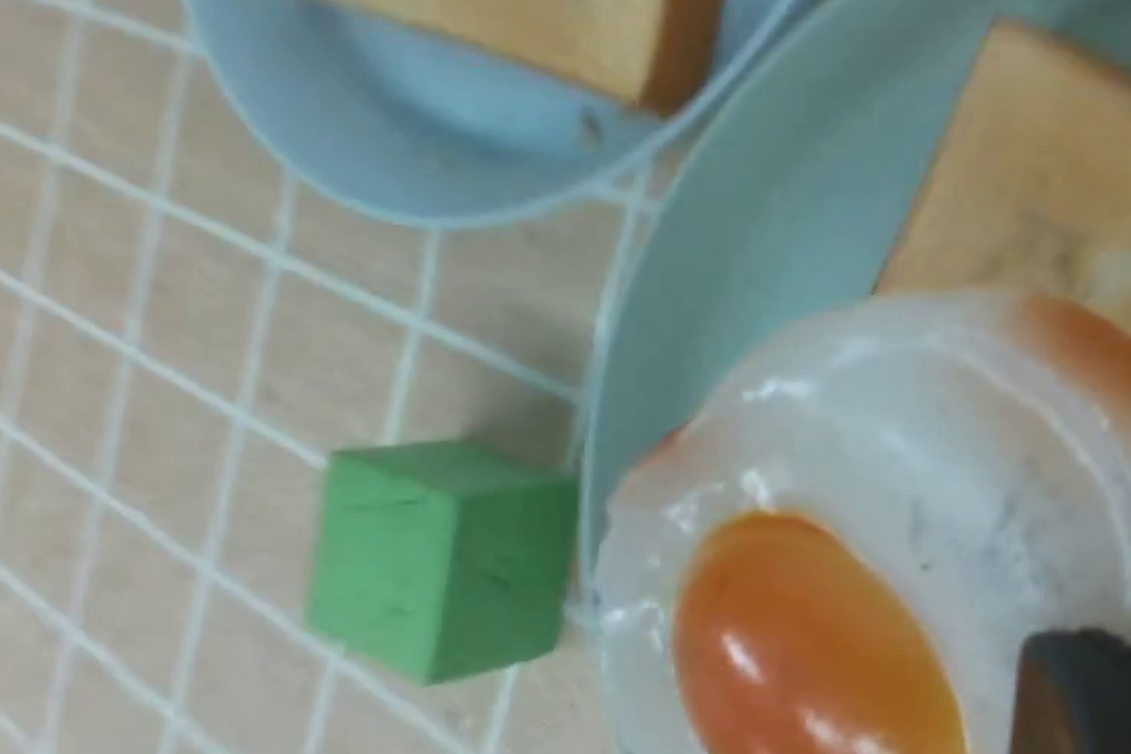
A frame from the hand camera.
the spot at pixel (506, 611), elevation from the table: 16 millimetres
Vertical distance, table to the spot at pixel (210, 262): 0 millimetres
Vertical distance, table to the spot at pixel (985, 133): 18 millimetres
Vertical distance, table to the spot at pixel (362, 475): 34 millimetres
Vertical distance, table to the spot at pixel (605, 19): 17 millimetres
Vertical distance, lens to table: 205 millimetres
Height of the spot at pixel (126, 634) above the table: 0 millimetres
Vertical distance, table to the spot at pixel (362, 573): 34 millimetres
